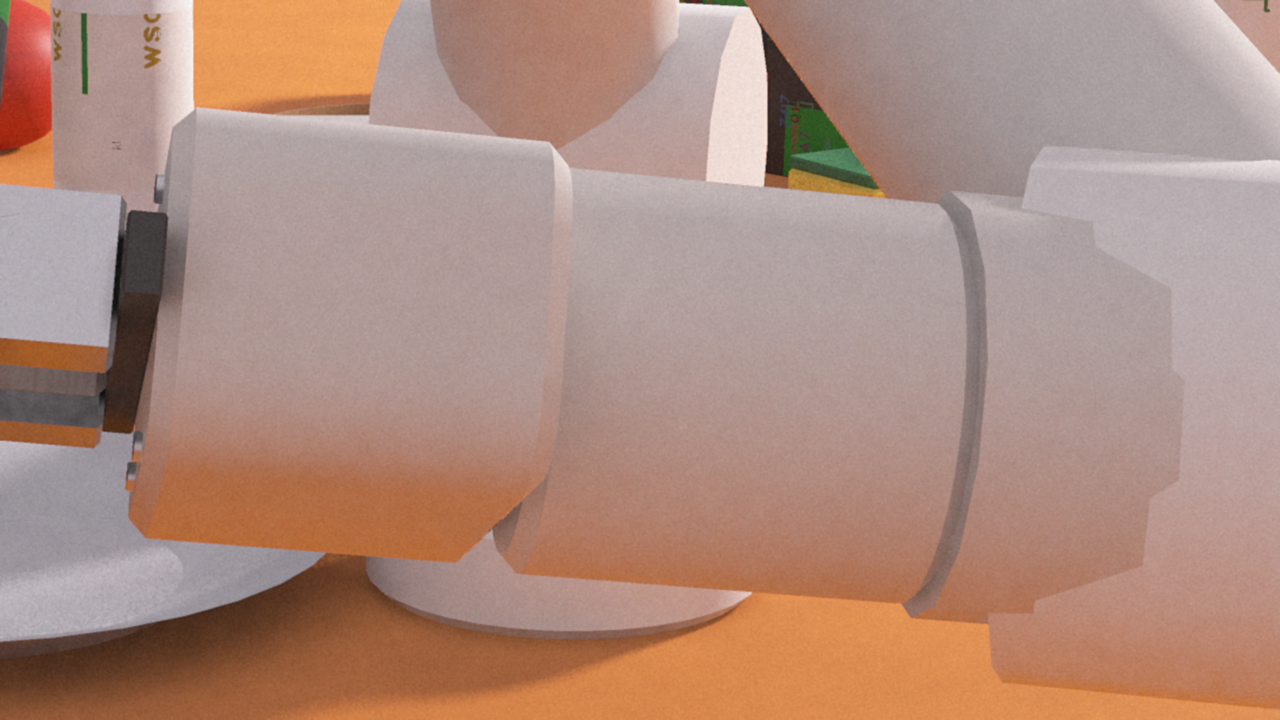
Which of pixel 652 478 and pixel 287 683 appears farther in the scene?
pixel 287 683

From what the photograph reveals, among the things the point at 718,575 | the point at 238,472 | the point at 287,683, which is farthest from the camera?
the point at 287,683

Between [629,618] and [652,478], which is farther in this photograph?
[629,618]

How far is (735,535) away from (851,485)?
0.02 m

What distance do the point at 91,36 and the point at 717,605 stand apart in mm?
516

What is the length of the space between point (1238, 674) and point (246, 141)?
0.19 meters

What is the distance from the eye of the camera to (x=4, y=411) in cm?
60.3

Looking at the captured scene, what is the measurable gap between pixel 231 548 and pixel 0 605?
79 millimetres

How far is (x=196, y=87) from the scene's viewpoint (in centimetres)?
196.0

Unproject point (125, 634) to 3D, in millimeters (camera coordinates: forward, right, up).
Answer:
(1044, -153, -82)

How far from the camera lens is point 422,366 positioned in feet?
1.73

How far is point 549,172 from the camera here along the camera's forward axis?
539 mm

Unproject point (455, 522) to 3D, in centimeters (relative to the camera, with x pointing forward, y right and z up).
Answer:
(57.5, -3.0, -2.7)

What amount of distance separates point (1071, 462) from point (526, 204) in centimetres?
10.2

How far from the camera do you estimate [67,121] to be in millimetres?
1484

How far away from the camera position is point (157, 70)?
1.48m

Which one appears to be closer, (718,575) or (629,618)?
(718,575)

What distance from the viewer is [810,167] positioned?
1.66 meters

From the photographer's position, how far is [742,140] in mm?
1072

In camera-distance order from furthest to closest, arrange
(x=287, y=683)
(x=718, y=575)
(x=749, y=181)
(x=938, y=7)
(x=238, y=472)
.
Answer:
(x=749, y=181) → (x=287, y=683) → (x=938, y=7) → (x=718, y=575) → (x=238, y=472)

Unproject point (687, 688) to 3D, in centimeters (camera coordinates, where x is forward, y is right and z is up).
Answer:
(101.5, 1.4, -9.5)

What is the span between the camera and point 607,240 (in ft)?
1.86

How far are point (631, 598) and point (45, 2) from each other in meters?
1.29
